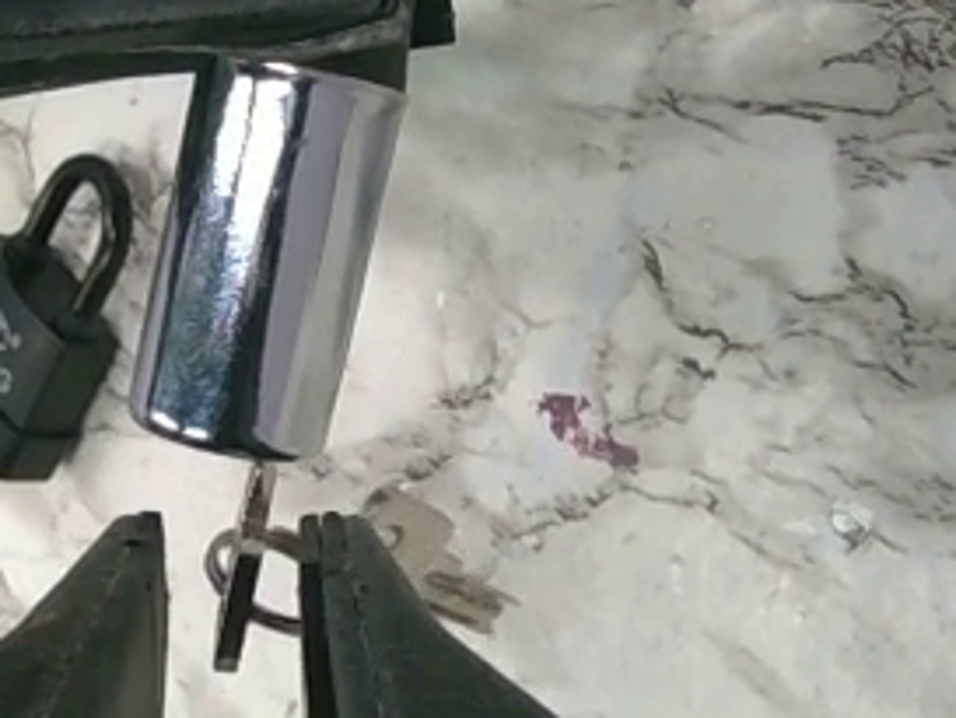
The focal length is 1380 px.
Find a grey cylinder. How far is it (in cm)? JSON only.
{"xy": [288, 148], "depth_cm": 13.3}
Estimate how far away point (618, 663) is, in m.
0.260
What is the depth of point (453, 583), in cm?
29.1
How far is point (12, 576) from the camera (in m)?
0.425
